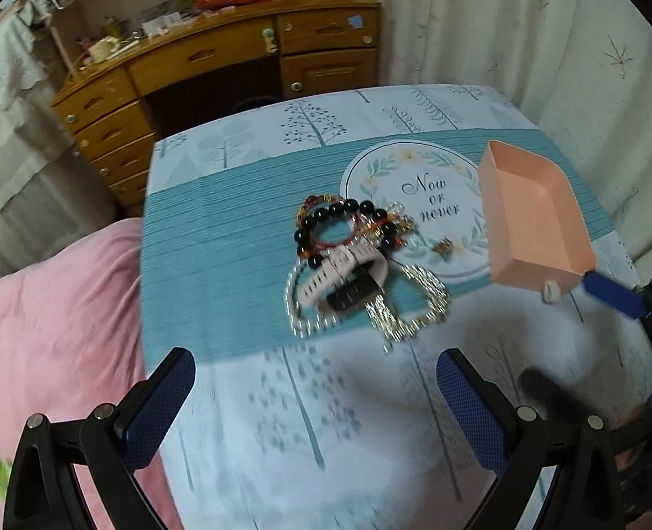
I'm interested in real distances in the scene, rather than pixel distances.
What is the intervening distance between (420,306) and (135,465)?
0.239 metres

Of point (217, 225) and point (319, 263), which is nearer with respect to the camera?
point (319, 263)

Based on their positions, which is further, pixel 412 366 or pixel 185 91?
pixel 185 91

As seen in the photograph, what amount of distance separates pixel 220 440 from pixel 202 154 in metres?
0.350

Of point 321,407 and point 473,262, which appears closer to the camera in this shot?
point 321,407

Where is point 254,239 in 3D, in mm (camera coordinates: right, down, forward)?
(-71, -26, 284)

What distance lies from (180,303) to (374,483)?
0.786ft

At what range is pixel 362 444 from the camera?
0.195 meters

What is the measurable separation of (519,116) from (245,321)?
576 mm

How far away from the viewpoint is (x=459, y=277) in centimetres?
25.9

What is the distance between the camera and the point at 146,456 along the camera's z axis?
62 mm

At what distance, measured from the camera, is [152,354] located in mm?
230

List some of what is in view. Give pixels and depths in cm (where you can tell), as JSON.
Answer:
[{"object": "small charm", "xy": [443, 247], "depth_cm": 26.8}, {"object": "gold chain bracelet", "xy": [412, 313]}, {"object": "teal band", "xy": [221, 243]}, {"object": "black bead bracelet", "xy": [342, 214]}, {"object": "pearl string", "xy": [305, 322]}, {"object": "pink-strapped watch", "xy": [344, 271], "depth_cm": 20.1}]

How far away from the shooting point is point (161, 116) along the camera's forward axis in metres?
0.805

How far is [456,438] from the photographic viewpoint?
192mm

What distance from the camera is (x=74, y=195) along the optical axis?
802mm

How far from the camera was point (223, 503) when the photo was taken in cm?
16.9

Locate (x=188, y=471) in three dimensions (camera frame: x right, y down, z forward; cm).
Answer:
(-11.7, 17.9, 18.1)
